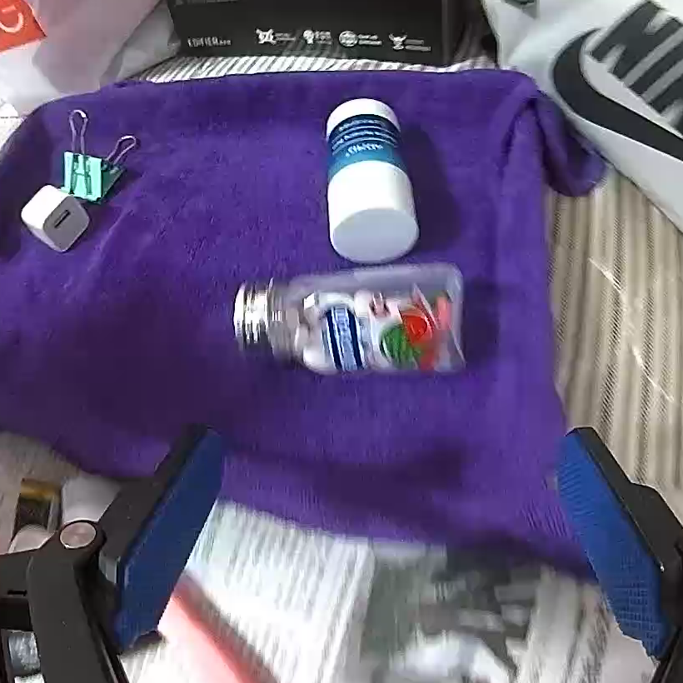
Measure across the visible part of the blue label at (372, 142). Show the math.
Physical span ≈ 3.1 cm
Endpoints: (329, 149), (397, 139)
Span in the image = √((397 - 329)² + (149 - 139)²) = 69 px
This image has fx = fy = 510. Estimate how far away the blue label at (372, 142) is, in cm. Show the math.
Depth = focal length × physical span / span in the image = 510 × 3.1 / 69 = 22.9 cm
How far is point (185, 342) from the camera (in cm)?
20.6
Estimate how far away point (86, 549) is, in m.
0.06
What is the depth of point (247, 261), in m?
0.23
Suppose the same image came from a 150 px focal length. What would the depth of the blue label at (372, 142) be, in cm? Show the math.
Depth = focal length × physical span / span in the image = 150 × 3.1 / 69 = 6.7 cm
